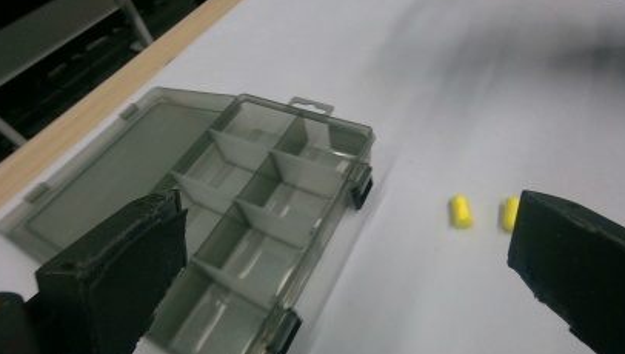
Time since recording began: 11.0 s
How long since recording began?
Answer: It has been 11.0 s since recording began.
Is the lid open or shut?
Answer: The lid is open.
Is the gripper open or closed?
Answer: The gripper is open.
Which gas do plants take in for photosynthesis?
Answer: Carbon dioxide
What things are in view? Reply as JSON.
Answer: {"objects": ["clear grey compartment box", "two small yellow plugs", "white tabletop", "black gripper fingers"]}
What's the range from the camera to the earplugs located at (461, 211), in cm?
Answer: 24.4
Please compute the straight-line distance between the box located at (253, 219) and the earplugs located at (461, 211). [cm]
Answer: 15.3
